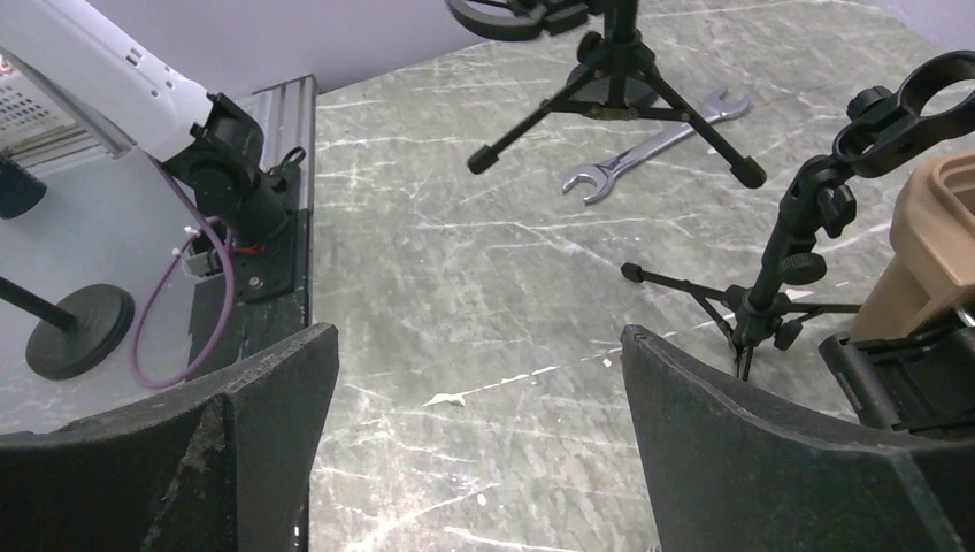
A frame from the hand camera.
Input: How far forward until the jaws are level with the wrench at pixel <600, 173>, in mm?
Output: 329 mm.
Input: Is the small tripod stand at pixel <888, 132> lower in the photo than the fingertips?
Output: No.
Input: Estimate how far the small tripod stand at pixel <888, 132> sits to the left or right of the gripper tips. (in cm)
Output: Right by 17.1 cm.
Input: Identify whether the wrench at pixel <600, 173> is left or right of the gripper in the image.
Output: Right.
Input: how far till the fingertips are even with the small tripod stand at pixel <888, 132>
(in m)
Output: 0.099 m.
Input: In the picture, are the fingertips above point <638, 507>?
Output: Yes.
